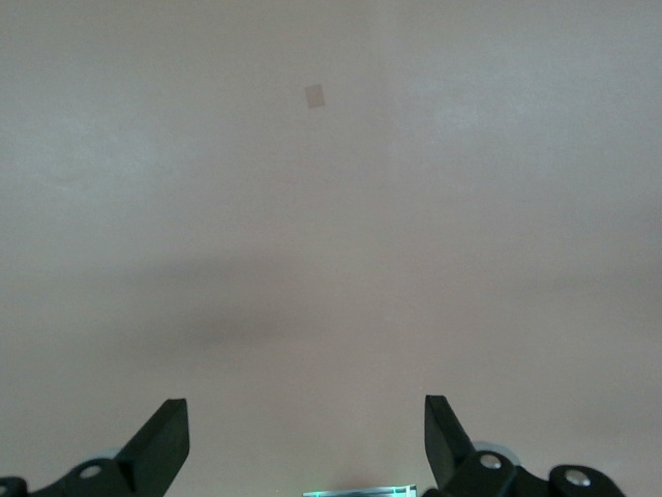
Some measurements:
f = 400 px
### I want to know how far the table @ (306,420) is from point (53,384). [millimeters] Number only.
415

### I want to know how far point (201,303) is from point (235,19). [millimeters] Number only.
406

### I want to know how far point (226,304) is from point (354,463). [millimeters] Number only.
342

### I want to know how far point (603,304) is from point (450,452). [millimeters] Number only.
619

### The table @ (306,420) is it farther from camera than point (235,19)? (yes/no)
yes

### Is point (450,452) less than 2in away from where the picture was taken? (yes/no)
no

